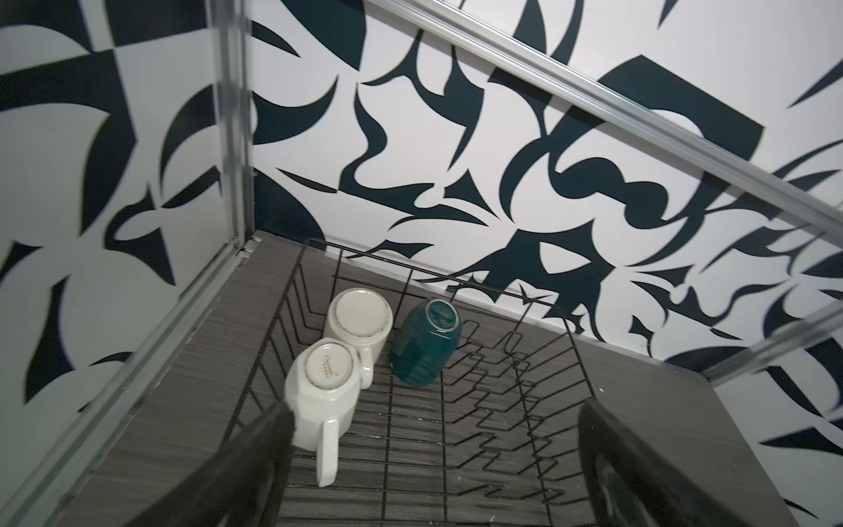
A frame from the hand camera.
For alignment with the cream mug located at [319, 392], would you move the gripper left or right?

From what I can see, left.

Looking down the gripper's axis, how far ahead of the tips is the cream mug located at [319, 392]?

4.9 inches forward.

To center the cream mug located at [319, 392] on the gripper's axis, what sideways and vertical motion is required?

Move the gripper 4.0 inches left and 5.5 inches down.

